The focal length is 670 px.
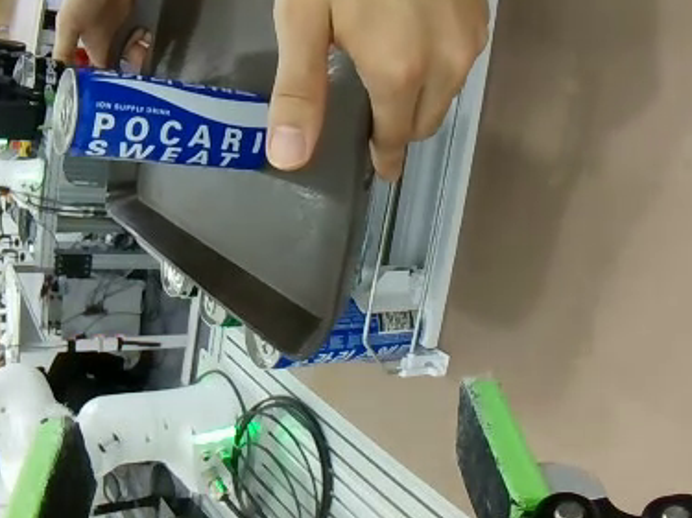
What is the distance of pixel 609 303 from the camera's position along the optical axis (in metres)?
0.40

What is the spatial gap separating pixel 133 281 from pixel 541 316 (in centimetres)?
331.3

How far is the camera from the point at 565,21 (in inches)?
16.68

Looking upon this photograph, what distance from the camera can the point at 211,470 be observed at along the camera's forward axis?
3.420 feet

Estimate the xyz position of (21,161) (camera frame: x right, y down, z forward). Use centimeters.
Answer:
(-128.2, -37.9, 242.0)

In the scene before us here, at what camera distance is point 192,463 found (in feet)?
3.38

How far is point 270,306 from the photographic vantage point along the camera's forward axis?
0.46 metres

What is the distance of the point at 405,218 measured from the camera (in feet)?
1.75

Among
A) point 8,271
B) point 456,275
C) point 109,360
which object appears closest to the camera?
point 456,275

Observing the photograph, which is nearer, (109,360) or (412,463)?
(412,463)

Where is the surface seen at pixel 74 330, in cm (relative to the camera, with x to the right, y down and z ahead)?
(-143.8, 39.3, 335.9)

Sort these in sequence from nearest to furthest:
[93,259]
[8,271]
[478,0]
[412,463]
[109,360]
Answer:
[478,0] < [412,463] < [8,271] < [93,259] < [109,360]

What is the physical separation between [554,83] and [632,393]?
212mm

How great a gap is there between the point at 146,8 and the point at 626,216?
49.1 centimetres

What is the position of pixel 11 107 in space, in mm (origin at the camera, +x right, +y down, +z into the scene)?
(-234, -105, 422)

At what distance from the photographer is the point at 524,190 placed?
1.502ft

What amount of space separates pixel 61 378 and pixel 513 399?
9.872 feet

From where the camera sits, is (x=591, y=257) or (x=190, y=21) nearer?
(x=591, y=257)

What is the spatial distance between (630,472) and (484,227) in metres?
0.20

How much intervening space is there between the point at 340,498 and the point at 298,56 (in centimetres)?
72.2

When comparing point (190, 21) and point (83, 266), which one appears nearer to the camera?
point (190, 21)

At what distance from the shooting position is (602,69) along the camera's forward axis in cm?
40.3

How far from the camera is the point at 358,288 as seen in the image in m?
0.51
